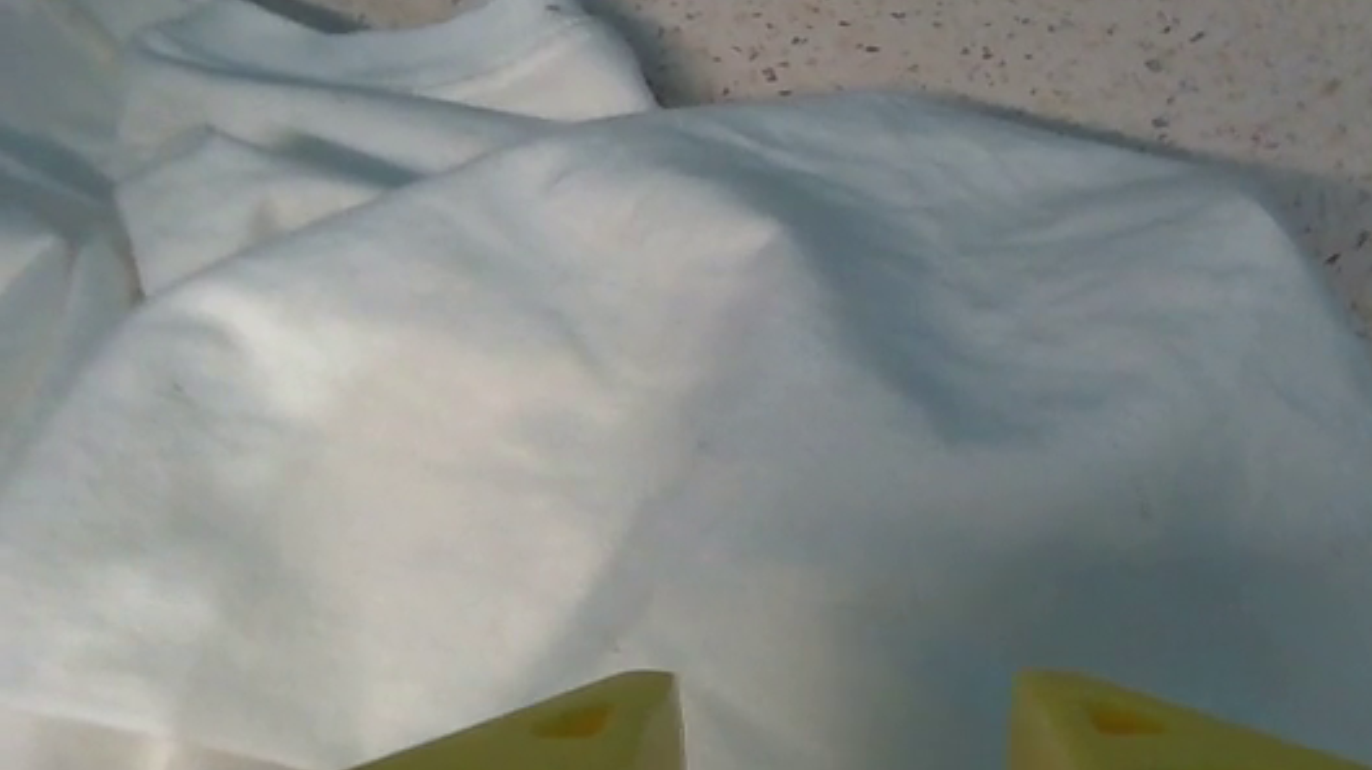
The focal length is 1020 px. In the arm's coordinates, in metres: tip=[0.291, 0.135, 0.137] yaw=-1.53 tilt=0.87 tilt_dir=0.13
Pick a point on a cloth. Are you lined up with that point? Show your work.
Cloth: at (437, 397)
Where the gripper would land if lowered straight down: (904, 752)
Gap right in the picture: about -0.080 m
Gap up in the picture: about 0.059 m
Picture right, in the arm's axes = (cos(yaw), sin(yaw)) = (cos(-1.53), sin(-1.53)) = (0.041, -0.999)
Picture up, in the arm's axes = (-sin(yaw), cos(yaw)) = (0.999, 0.041)
Move = gap right * picture right + gap up * picture up = -0.080 * (0.041, -0.999) + 0.059 * (0.999, 0.041) = (0.056, 0.082) m
Goal = tip + move = (0.291, 0.135) + (0.056, 0.082) = (0.347, 0.217) m
Distance to move = sqrt(0.056^2 + 0.082^2) = 0.099 m
Lined up (within 0.02 m)? 0.099 >= 0.02, so no
